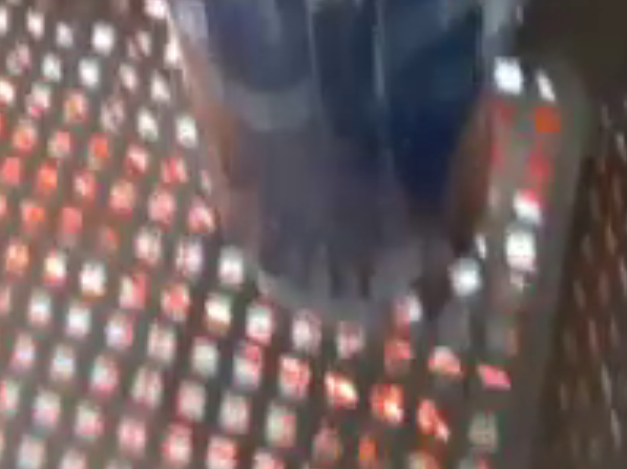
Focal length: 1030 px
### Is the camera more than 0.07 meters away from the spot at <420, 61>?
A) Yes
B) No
A)

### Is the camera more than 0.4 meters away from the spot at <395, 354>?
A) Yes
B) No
B)

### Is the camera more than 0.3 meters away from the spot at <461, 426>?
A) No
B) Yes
A)

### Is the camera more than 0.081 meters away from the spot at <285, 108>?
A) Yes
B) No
A)

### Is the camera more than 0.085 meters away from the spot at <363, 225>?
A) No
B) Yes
B)

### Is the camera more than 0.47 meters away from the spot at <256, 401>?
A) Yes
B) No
B)

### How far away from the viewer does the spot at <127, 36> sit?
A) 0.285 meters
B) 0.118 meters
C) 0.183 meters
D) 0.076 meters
A)

